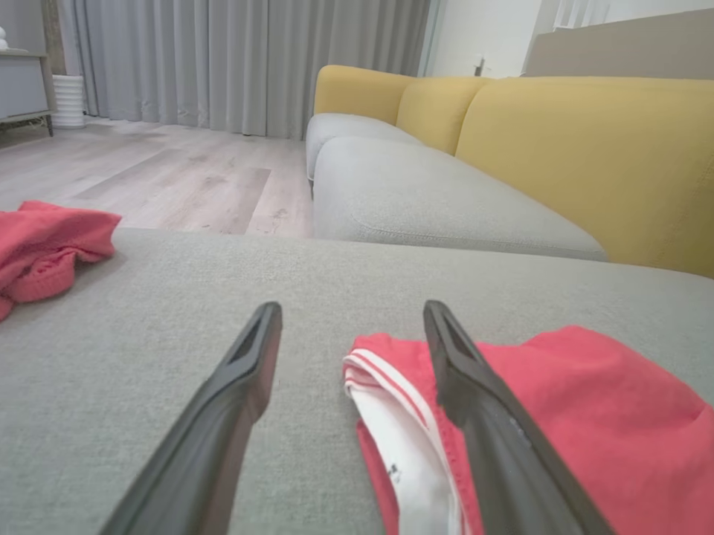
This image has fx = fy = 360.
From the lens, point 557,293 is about 1.3 ft away.
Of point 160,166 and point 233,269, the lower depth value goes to point 233,269.
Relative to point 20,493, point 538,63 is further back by 4.9 ft.
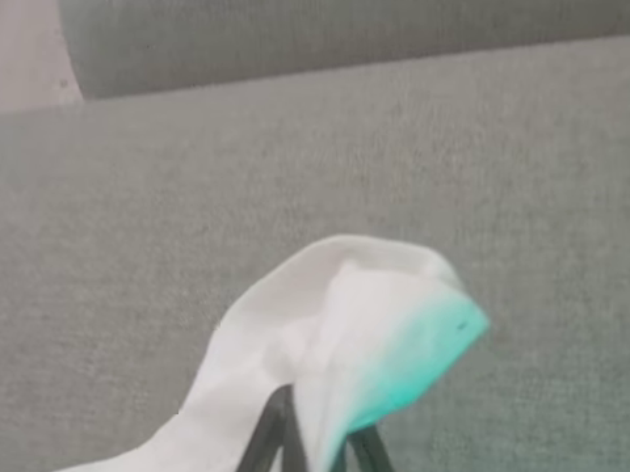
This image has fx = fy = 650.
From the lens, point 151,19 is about 1.3 ft away.
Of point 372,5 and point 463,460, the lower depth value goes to point 463,460.
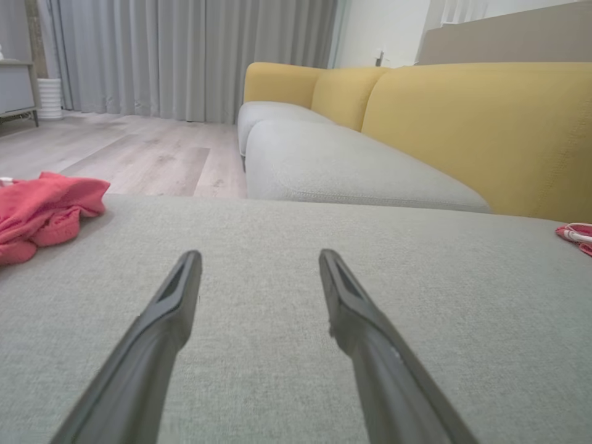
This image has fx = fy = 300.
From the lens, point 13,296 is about 0.7 ft away.
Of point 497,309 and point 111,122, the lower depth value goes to point 497,309.
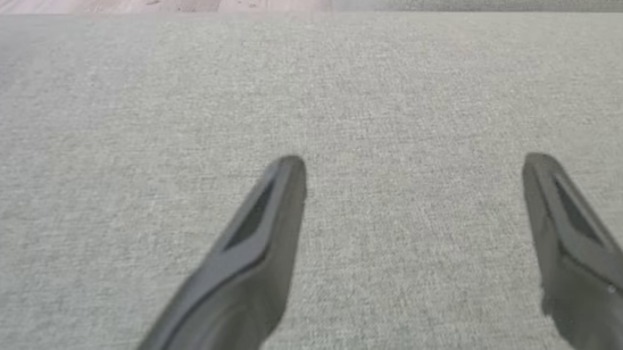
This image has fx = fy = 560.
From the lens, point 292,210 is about 0.3 ft away.
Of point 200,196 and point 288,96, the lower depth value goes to point 200,196.
